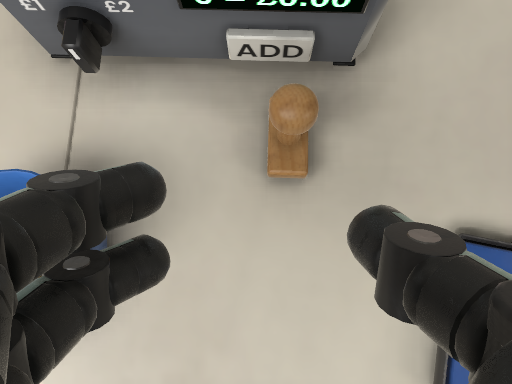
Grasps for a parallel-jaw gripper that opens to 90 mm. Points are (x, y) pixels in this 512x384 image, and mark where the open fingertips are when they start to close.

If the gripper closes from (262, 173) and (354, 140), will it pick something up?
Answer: No

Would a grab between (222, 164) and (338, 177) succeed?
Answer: No

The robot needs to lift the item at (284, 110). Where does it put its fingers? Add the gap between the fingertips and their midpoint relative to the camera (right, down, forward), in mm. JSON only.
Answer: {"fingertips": [[253, 112], [329, 127]], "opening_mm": 52, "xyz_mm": [24, -48, 262]}

